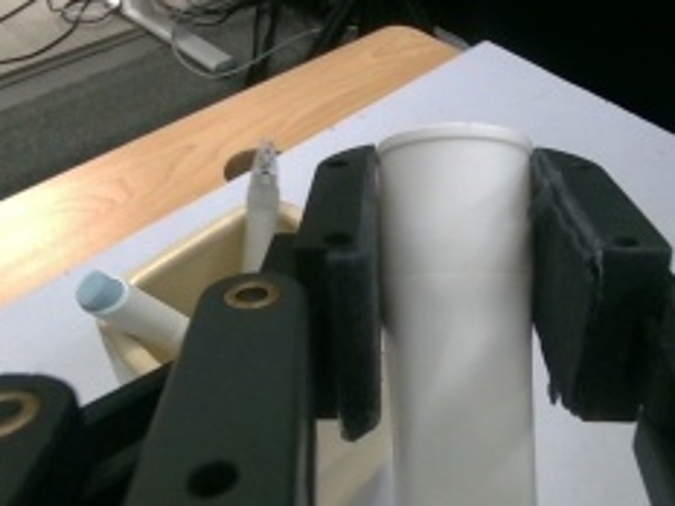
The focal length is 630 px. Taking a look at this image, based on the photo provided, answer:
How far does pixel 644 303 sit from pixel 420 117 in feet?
1.309

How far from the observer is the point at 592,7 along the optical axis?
1.166m

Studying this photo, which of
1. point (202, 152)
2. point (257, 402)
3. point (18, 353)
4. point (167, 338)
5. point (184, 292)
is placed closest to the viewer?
point (257, 402)

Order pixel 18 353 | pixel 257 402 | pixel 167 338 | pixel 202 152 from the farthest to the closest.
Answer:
pixel 202 152
pixel 18 353
pixel 167 338
pixel 257 402

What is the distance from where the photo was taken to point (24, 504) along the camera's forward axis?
0.181 ft

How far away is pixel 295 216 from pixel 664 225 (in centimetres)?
28.2

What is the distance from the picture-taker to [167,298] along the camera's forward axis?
216 mm

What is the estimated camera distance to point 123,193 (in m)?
0.425

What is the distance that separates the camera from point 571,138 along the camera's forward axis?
1.497 feet

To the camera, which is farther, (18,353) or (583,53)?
(583,53)

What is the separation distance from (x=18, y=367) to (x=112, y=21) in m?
1.712

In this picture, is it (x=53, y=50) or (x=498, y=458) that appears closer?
(x=498, y=458)

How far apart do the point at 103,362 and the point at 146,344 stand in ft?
0.438

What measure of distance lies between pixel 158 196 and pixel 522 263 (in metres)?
0.352

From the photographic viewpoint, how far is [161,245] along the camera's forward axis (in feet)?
1.194

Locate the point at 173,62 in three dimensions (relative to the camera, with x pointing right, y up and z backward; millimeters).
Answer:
(-417, 491, -1682)

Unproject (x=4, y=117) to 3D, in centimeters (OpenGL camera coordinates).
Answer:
(-73.1, 29.9, -148.1)

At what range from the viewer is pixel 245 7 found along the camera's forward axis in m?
1.900

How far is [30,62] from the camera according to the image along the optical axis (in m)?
1.644

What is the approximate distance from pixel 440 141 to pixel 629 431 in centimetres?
24.4

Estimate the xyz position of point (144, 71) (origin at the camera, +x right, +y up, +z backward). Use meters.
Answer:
(-0.479, 0.456, -1.645)

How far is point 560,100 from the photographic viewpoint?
491 millimetres
